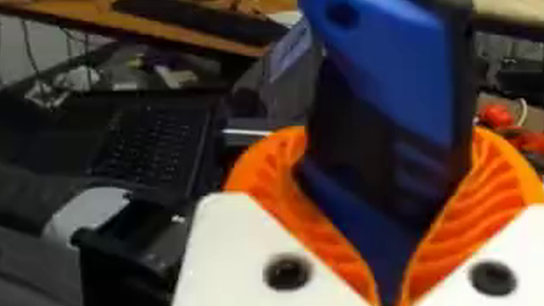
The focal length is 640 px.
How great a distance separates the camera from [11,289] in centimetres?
44.5

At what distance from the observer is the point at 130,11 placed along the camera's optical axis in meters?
1.63

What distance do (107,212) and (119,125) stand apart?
547mm

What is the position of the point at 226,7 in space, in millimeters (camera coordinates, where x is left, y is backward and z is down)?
(120, -1728, -391)

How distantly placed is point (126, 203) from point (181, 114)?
0.57 metres

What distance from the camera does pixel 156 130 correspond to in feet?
3.10

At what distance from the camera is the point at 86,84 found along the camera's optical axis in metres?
2.98

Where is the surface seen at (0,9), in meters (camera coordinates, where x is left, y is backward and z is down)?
(0.661, -1.669, -0.359)

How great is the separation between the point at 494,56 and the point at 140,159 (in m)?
2.56

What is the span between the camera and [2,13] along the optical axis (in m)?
1.67

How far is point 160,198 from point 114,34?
121.2 centimetres

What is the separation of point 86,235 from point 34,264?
47 mm

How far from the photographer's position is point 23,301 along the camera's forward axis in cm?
44.1

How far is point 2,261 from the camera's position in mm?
436

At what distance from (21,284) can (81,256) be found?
7.1 cm

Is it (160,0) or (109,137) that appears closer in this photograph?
(109,137)

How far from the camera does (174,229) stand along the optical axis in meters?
0.41

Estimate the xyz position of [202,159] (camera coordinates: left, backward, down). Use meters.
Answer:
(0.091, -0.881, 0.008)

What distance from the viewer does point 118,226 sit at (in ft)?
1.34
